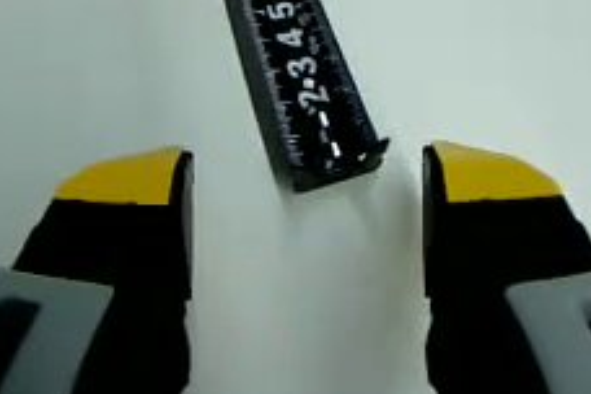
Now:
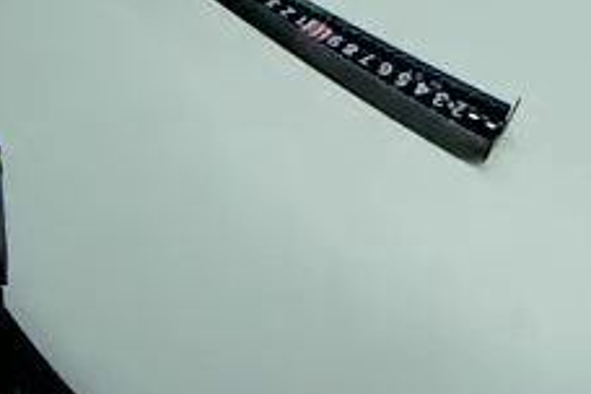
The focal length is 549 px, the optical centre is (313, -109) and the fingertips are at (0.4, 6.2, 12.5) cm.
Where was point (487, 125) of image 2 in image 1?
[331, 149]
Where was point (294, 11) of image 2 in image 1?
out of view
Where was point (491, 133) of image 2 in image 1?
[331, 167]
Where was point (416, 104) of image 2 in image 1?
[263, 57]
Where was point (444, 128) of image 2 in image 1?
[273, 107]
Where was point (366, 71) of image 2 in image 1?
out of view
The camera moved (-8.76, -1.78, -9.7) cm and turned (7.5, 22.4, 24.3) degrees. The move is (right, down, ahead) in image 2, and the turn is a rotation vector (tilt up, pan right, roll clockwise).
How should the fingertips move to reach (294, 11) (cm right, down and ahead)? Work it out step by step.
In image 1: out of view, so can't triangulate
Estimated depth ≈ 27.4 cm
Right of the camera = (x - centre x) · depth / focal length = (294 - 313) · 27.4 / 549 = -0.9 cm
Down from the camera = (y - centre y) · depth / focal length = (11 - (-109)) · 27.4 / 549 = 6.0 cm
From the fingertips = (right, down, depth) - fingertips = (-0.9, 6.0, 27.4) - (0.4, 6.2, 12.5) = (-1.3, -0.2, 14.9) cm
Between the fingers? no
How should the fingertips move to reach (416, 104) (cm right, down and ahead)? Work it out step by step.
In image 1: (263, 57)
Lens distortion: large, but it mostly cancels out here
Without the rotation = (263, 57) rotated by (-7.5, -22.4, -24.3) degrees = (130, 214)
Shift in x = 130 - 416 = -286 px
Pixels from centre = 130 - 313 = -183 px
Depth = (focal length · move right - pixels from centre · move ahead) / shift = (549 · (-8.76) - (-183) · (-9.7)) / (-286) = (-4809.24 - 1775.1) / (-286) = -6584.34 / (-286) = 23.0 cm
Right of the camera ≈ 4.6 cm
Down from the camera ≈ 9.6 cm
From the fingertips = (right, down, depth) - fingertips = (4.6, 9.6, 23.0) - (0.4, 6.2, 12.5) = (4.2, 3.4, 10.5) cm
Between the fingers? no
